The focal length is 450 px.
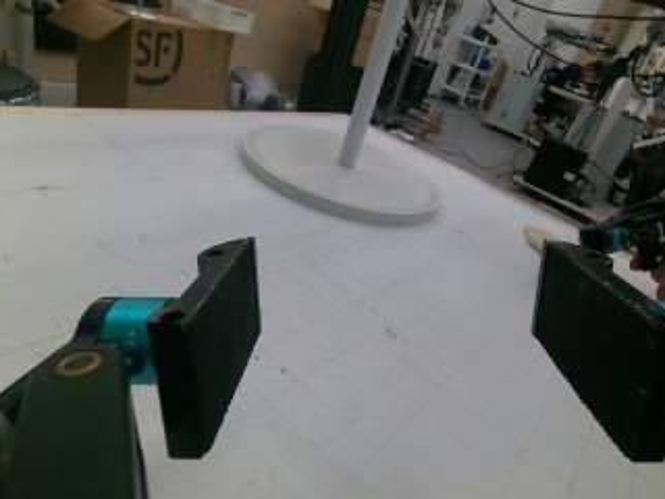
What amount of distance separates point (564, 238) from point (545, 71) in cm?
425.4

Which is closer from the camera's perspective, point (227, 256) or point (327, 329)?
point (227, 256)

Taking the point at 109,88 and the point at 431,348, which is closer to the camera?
the point at 431,348

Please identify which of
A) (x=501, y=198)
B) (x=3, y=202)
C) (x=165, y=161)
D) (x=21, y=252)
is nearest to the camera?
(x=21, y=252)

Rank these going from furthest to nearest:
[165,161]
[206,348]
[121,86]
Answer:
[121,86] → [165,161] → [206,348]

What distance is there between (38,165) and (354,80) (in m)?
1.391

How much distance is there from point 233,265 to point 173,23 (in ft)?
6.068

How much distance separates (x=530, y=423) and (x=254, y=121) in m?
0.439

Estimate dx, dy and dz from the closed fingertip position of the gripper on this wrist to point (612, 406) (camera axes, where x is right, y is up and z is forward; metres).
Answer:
(0.035, -0.021, -0.035)

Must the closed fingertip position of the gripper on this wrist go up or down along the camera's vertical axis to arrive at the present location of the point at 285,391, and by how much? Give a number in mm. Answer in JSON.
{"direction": "down", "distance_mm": 56}

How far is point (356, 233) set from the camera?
0.358m

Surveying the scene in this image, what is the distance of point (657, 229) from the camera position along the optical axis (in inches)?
12.91

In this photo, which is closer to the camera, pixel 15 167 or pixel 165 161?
pixel 15 167

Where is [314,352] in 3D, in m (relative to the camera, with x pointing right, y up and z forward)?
(-0.009, -0.052, 0.228)

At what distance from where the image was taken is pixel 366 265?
1.045 feet

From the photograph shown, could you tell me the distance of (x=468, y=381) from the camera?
24.1 cm

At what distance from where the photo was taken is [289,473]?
0.169m

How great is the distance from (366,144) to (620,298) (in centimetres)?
49.1

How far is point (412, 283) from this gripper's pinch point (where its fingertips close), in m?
0.207

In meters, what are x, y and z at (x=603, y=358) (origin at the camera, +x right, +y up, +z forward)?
(0.050, -0.020, 0.080)

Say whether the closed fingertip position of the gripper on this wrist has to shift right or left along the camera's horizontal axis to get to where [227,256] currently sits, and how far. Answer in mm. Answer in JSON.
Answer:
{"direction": "left", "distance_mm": 37}

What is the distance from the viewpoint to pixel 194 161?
1.279 feet

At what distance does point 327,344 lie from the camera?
23.6 centimetres

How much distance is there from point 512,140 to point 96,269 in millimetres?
4405

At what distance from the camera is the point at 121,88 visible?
1632 mm

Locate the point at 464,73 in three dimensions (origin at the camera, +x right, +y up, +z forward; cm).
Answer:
(134.0, 177.8, 449.1)

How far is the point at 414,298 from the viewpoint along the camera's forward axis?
298 mm
